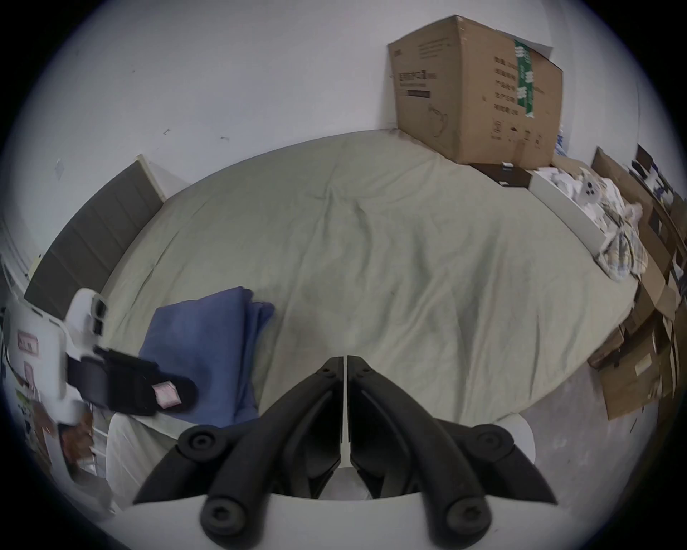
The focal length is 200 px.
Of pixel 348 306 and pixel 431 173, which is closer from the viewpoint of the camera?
pixel 348 306

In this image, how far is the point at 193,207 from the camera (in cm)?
61.1

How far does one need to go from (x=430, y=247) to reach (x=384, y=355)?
0.182 meters

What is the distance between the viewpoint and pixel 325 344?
0.224 metres

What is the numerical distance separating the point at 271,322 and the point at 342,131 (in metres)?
1.047

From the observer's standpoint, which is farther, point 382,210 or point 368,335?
point 382,210

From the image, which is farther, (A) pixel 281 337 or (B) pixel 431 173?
(B) pixel 431 173

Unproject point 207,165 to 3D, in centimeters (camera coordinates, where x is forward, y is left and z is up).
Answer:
(88.5, 78.2, 63.3)

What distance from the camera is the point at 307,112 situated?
798mm

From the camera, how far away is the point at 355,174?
502 mm

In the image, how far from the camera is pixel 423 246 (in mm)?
298

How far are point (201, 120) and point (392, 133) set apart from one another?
1.001 metres

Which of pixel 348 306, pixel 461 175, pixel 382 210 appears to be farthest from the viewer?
pixel 461 175

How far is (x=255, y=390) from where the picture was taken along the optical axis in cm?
19.6

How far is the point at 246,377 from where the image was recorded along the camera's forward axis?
0.663ft

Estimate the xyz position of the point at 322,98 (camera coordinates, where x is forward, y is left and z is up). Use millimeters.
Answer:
(753, 105, 878)

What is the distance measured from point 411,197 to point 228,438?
0.448 meters

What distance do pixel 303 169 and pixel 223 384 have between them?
0.615m

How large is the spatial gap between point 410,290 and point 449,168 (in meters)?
0.450

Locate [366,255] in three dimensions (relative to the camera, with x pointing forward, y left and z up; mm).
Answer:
(304, -34, 31)

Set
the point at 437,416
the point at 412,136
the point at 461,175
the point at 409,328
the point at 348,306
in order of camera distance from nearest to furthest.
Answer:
the point at 437,416, the point at 409,328, the point at 348,306, the point at 461,175, the point at 412,136

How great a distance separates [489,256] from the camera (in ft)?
0.870

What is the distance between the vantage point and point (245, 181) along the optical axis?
63.8 centimetres
